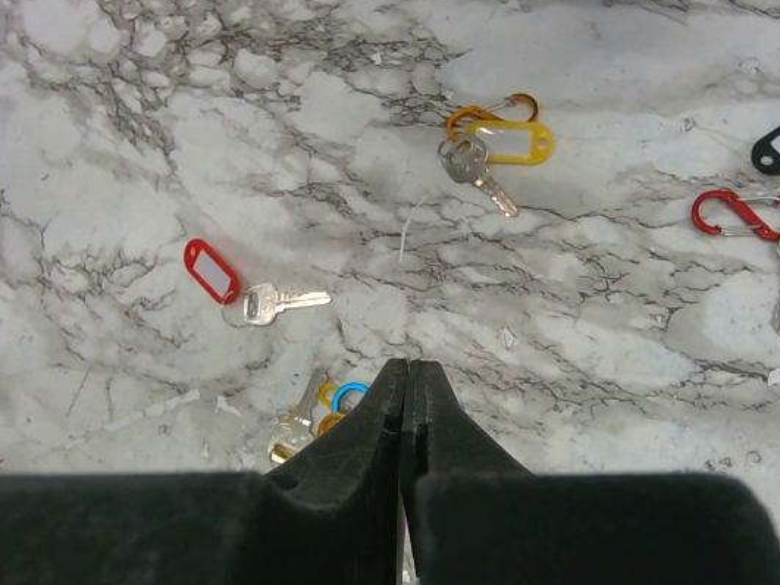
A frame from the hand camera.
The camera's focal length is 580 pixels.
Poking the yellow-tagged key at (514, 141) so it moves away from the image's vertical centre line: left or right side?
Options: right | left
left
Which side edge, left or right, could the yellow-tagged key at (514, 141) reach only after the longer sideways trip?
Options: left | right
left
